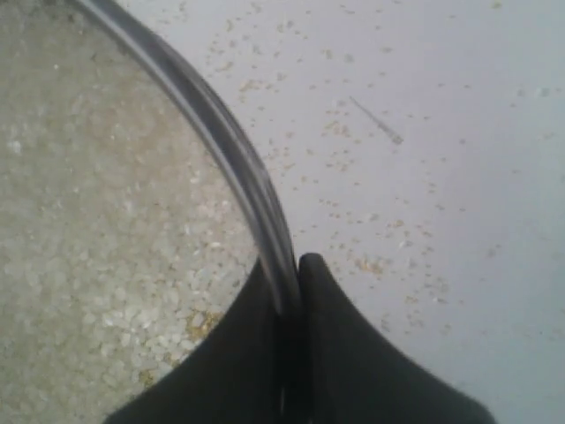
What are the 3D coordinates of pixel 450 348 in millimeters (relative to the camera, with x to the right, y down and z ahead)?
(84, 77, 217)

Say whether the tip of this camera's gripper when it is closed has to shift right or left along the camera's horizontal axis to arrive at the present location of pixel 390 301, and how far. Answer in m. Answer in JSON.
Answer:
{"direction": "right", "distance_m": 0.056}

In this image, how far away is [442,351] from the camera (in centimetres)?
21.8

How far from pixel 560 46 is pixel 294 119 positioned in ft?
0.446

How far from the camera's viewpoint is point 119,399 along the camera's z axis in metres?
0.140

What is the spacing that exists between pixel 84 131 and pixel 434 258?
17.1cm

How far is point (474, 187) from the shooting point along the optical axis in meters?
0.219

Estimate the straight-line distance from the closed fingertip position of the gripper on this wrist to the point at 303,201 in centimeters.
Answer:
11.1

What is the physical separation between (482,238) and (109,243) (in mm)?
173

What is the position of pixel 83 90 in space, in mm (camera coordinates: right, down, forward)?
(-57, -29, 126)

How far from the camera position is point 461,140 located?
219 millimetres

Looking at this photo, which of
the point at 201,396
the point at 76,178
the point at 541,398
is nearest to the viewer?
the point at 201,396

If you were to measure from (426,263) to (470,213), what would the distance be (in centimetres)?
3.3

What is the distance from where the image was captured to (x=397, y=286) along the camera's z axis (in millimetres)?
222

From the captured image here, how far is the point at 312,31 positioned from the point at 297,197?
0.087 metres

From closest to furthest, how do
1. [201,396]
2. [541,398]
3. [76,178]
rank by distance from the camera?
[201,396] → [76,178] → [541,398]

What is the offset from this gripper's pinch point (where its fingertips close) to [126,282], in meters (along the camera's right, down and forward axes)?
(-0.049, -0.003, 0.020)

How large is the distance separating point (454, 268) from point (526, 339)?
4.6 cm

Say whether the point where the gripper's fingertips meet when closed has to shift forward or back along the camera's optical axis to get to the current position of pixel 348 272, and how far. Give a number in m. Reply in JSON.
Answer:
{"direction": "forward", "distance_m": 0.105}

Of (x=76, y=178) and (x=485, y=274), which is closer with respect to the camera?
(x=76, y=178)

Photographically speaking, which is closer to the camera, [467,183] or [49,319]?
[49,319]

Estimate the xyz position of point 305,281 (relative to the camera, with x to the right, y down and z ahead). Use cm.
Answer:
(0.6, 2.2, 10.6)

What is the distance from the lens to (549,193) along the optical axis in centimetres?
21.4

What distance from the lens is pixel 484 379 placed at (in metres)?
0.214

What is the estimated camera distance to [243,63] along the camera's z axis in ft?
0.771

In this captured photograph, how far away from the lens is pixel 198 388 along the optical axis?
0.066 meters

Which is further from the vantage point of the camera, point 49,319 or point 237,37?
point 237,37
